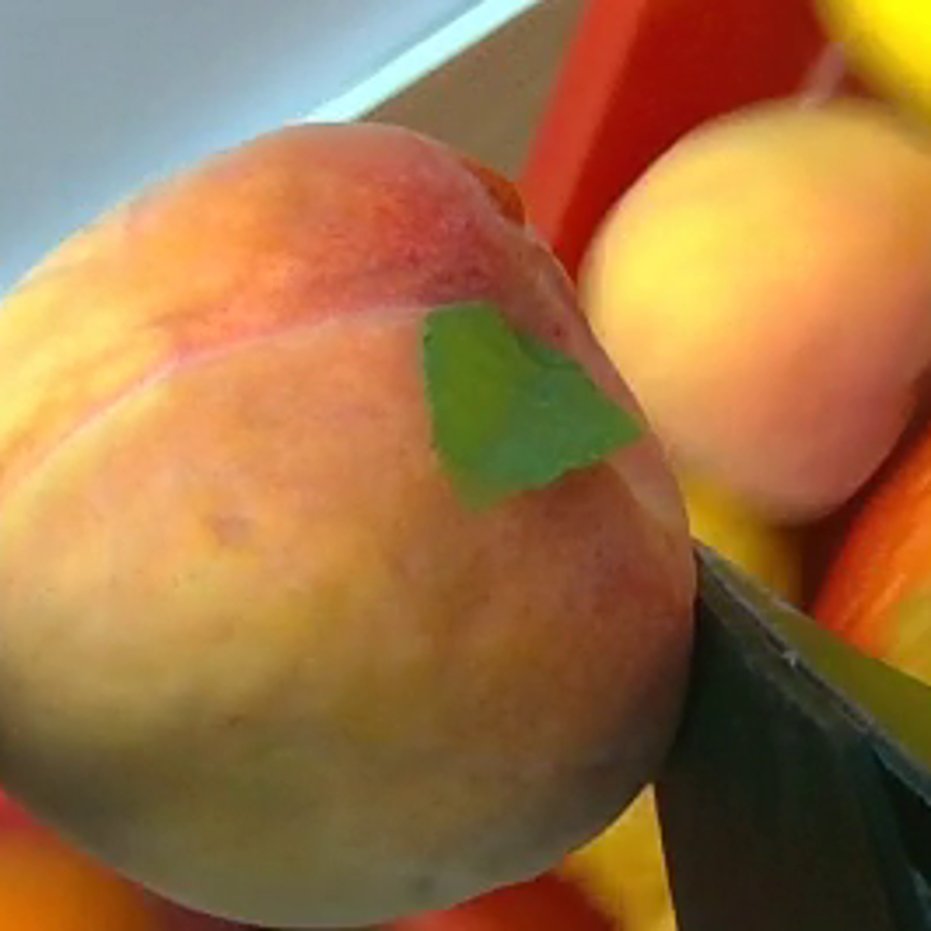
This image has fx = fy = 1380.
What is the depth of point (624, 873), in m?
0.266
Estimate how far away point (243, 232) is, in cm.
11.7
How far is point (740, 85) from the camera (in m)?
0.301
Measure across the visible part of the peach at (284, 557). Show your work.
Physical size ≈ 6.8 cm
Opposite edges: (98, 217), (470, 895)
Size in pixels = sqrt((470 - 98)^2 + (895 - 217)^2) = 773 px
